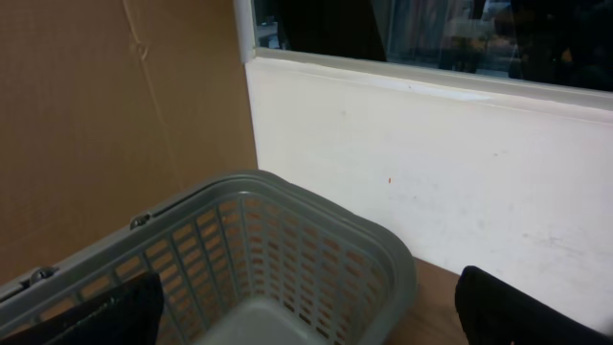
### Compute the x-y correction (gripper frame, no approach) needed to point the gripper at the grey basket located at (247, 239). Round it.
10 centimeters left and 23 centimeters down

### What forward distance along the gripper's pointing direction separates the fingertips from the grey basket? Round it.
32 centimeters

